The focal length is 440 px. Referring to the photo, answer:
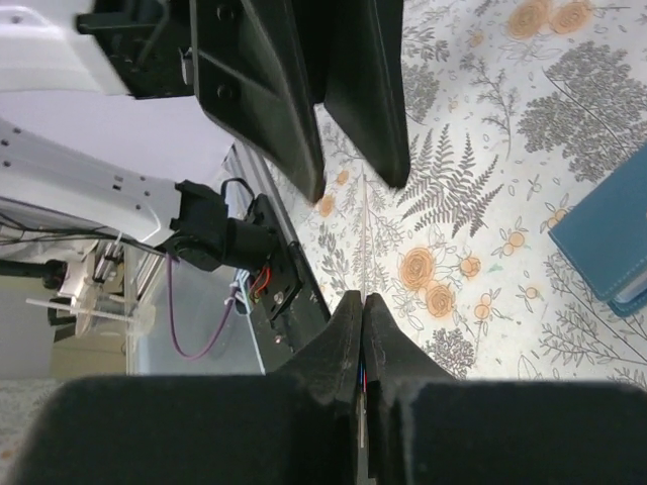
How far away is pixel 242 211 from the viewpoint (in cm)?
69.7

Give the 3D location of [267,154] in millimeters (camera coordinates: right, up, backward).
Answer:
(-20, 32, -162)

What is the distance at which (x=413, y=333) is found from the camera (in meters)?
0.374

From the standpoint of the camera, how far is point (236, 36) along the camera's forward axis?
175mm

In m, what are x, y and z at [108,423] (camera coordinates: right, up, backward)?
(-0.015, -0.013, -0.033)

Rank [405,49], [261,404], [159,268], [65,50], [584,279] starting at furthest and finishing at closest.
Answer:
1. [159,268]
2. [405,49]
3. [65,50]
4. [584,279]
5. [261,404]

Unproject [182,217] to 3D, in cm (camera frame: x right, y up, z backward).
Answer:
(-15.5, 2.7, -50.2)

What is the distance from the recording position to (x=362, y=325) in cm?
10.8

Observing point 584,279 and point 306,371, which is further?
point 584,279

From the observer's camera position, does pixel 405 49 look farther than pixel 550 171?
Yes

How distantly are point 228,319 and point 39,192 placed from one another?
310mm

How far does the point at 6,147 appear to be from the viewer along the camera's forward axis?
1.299 feet

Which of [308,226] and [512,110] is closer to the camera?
[512,110]

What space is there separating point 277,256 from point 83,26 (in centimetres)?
35.1

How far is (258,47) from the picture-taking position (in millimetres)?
160

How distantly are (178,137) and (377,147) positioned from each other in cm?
69.5

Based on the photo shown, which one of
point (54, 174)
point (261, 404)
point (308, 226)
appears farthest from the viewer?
point (308, 226)

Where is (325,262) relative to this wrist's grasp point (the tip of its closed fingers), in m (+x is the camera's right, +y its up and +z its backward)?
(-0.011, -0.003, -0.355)

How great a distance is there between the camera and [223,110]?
0.181 m

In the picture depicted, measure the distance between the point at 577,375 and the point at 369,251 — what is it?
0.232m

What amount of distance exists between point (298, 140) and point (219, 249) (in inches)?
16.17

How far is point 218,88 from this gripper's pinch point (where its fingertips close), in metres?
0.107

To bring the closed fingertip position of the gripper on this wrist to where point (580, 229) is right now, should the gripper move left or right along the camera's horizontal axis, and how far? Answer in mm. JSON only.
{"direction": "right", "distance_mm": 144}

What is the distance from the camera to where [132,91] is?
29.6cm

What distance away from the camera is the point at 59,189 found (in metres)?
0.421

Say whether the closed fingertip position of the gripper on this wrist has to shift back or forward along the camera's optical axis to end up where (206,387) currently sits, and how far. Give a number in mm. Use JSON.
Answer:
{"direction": "back", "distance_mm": 114}

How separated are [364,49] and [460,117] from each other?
262mm
